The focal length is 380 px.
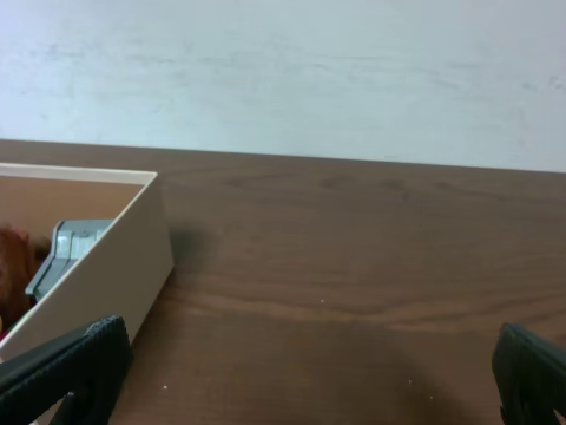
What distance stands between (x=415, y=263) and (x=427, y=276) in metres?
0.021

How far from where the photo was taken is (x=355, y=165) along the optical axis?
58.4 cm

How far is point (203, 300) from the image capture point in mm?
344

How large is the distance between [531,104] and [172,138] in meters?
0.539

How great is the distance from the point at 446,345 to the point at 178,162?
1.472 feet

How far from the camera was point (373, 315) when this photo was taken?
0.327m

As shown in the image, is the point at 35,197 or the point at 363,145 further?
the point at 363,145

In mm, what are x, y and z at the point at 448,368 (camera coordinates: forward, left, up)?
(281, -125, -118)

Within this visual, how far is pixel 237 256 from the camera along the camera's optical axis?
15.61 inches

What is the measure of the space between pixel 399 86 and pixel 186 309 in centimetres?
41.1

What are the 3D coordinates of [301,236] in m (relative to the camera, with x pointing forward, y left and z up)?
(0.427, -0.021, -0.027)

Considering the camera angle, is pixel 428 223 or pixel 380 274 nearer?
pixel 380 274

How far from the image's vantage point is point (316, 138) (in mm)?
585

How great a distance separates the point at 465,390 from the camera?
265 millimetres

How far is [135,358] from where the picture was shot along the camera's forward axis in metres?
0.292

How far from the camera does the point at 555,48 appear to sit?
0.484 m

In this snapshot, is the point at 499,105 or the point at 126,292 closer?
the point at 126,292

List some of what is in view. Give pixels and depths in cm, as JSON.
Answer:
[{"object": "pale wall", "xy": [309, 71], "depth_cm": 53.6}]
